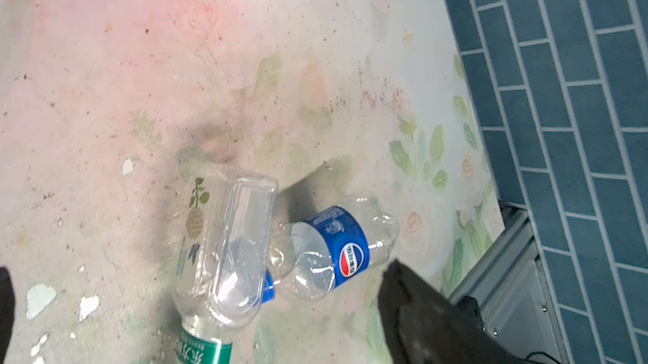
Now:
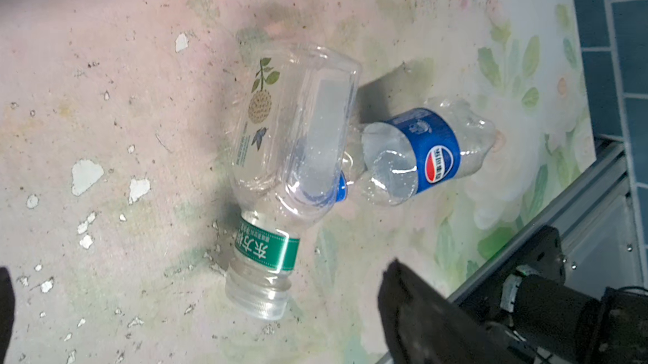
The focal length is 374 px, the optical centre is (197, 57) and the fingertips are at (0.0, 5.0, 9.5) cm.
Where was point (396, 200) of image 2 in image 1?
[317, 296]
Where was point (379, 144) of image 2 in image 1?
[301, 245]
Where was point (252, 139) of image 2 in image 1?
[188, 253]
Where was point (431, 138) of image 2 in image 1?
[344, 236]
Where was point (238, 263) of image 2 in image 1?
out of view
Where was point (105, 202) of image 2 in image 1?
[57, 322]
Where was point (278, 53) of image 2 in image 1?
[209, 175]
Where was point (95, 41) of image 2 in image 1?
[50, 174]
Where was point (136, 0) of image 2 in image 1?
[87, 135]
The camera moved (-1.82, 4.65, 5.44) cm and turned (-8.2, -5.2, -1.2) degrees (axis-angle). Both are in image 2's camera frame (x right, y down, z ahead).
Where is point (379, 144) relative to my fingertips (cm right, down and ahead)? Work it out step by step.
In image 1: (301, 245)
Lens distortion: small
Corrected for the turn = (301, 245) rotated by (8.2, 5.2, 1.2) degrees = (328, 189)
Disparity in x = 328 - 379 = -51 px
Pixels from centre = 328 - 197 = 131 px
Depth = (focal length × move right - pixels from centre × move ahead) / disparity = (374 × (-1.82) - 131 × 5.44) / (-51) = (-680.68 - 712.64) / (-51) = -1393.32 / (-51) = 27.3 cm
Right of the camera ≈ 13.3 cm
Down from the camera ≈ 5.9 cm
From the fingertips = (right, down, depth) - fingertips = (13.3, 5.9, 27.3) - (0.0, 5.0, 9.5) = (13.3, 0.9, 17.8) cm
Between the fingers? no
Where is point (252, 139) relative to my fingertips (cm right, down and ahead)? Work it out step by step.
In image 1: (188, 253)
Lens distortion: small, but non-square pixels can throw off triangulation
Depth ≈ 24.3 cm
Right of the camera ≈ 3.6 cm
Down from the camera ≈ 4.9 cm
From the fingertips = (right, down, depth) - fingertips = (3.6, 4.9, 24.3) - (0.0, 5.0, 9.5) = (3.6, -0.1, 14.8) cm
Between the fingers? no
